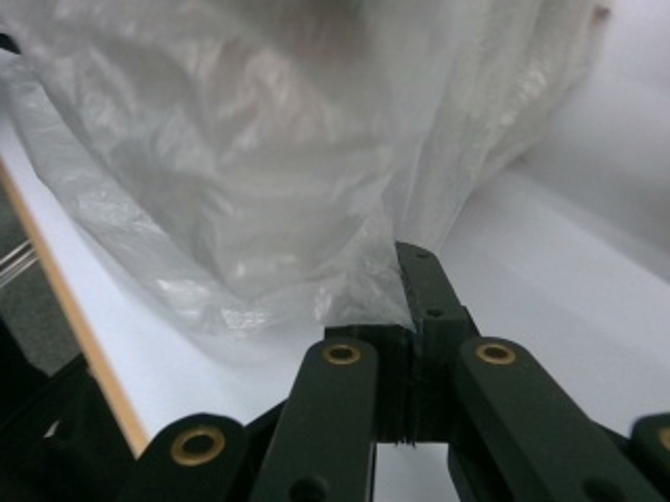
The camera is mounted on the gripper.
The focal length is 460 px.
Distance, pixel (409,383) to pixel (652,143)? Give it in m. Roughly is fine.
about 0.12 m
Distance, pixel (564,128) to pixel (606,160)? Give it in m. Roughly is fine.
about 0.02 m
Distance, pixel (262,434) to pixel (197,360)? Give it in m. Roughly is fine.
about 0.09 m
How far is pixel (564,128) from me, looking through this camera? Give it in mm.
about 152 mm
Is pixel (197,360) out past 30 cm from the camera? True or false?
false
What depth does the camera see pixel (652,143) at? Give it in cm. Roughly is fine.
about 14 cm
